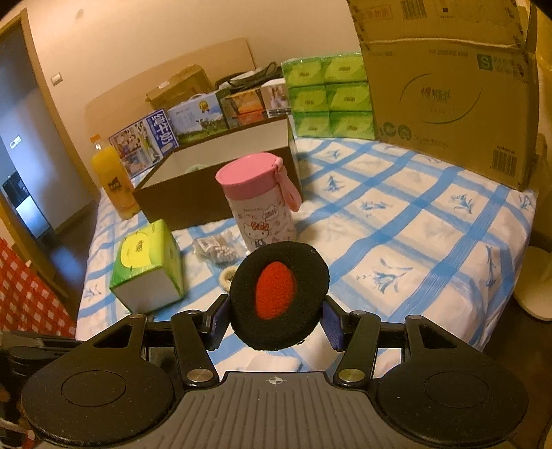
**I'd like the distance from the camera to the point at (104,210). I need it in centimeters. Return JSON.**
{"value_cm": 81.4}

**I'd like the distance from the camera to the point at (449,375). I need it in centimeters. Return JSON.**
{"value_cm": 4.9}

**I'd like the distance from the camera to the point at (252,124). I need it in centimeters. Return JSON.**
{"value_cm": 61.7}

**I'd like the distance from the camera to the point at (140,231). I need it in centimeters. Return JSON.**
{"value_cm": 40.8}

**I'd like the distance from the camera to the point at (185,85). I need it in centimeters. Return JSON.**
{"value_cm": 141.9}

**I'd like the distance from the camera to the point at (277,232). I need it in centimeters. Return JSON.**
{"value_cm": 37.8}

